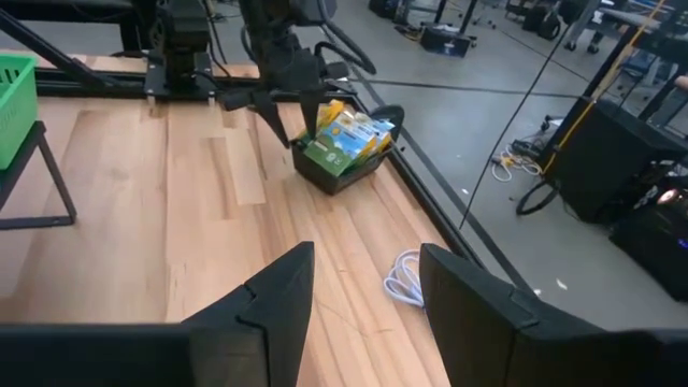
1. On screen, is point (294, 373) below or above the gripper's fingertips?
Point (294, 373) appears below the gripper's fingertips in the image.
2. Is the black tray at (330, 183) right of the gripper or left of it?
The black tray at (330, 183)? left.
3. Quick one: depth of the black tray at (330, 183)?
Somewhere near 53.6 cm.
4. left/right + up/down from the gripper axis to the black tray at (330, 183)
The gripper should go 2.8 cm left and 11.5 cm down.
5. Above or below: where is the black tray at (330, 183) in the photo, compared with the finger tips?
The black tray at (330, 183) appears above the finger tips in the photo.
